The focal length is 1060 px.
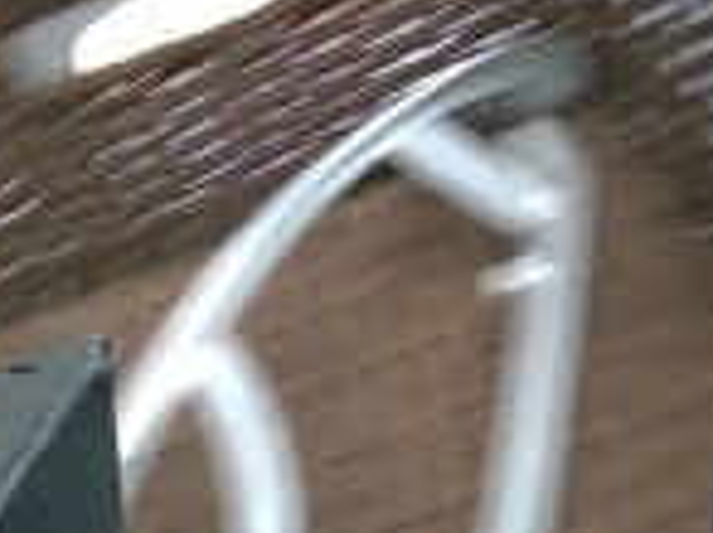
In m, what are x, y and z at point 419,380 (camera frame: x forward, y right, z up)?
(0.301, 0.018, -0.033)

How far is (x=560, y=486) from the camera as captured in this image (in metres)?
0.27

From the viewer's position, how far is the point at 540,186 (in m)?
0.30

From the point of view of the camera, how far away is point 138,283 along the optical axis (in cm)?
33.6

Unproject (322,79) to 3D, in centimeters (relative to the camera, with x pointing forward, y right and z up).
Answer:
(32.5, -1.0, 5.6)

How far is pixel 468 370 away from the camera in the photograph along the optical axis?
30.1 cm

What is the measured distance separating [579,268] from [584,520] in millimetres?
80

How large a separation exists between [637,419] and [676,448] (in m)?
0.01

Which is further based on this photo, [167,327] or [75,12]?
[167,327]

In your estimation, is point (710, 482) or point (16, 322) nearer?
point (710, 482)

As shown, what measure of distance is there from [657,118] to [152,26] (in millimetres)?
148

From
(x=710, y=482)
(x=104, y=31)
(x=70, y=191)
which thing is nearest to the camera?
(x=710, y=482)

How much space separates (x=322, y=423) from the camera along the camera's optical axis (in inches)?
11.60

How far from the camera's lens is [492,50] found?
326mm

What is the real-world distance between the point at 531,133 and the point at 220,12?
0.10 metres

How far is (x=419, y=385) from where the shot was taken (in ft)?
0.98

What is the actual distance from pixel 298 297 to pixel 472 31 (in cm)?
9.7

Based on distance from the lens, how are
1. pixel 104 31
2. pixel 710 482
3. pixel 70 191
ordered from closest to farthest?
pixel 710 482
pixel 104 31
pixel 70 191

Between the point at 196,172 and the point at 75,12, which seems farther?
the point at 196,172

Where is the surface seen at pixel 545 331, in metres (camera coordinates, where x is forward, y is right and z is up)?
(0.281, 0.050, -0.018)

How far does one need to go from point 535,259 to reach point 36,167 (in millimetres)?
149

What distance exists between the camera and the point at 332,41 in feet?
1.04

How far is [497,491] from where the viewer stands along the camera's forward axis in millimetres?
275
